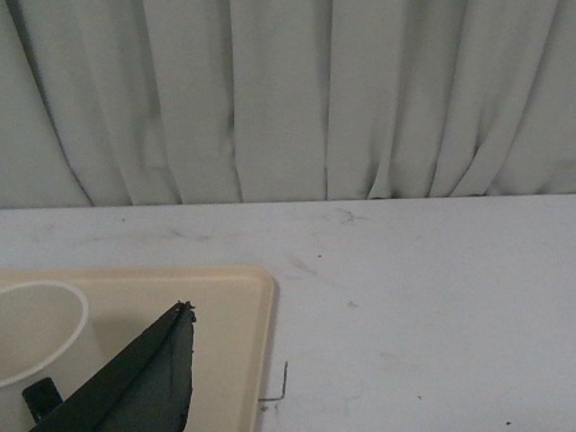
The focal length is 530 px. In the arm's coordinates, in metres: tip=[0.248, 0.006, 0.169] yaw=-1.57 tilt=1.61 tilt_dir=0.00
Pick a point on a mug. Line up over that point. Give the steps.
Mug: pixel (25, 333)
Going straight down, the gripper lands: below the image
Error right in the image ≈ -0.237 m
Error up in the image ≈ 0.200 m
Image right, in the arm's axes = (cos(yaw), sin(yaw)) = (cos(-1.57), sin(-1.57)) = (0.001, -1.000)
Image up, in the arm's axes = (-sin(yaw), cos(yaw)) = (1.000, 0.001)
Move = error right × image right + error up × image up = -0.237 × (0.001, -1.000) + 0.200 × (1.000, 0.001) = (0.200, 0.237) m
Target = tip + move = (0.248, 0.006) + (0.200, 0.237) = (0.448, 0.243) m
Length of the move = √(0.200² + 0.237²) = 0.310 m
Lined up before the move (within 0.02 m)? 0.310 ≥ 0.02, so no
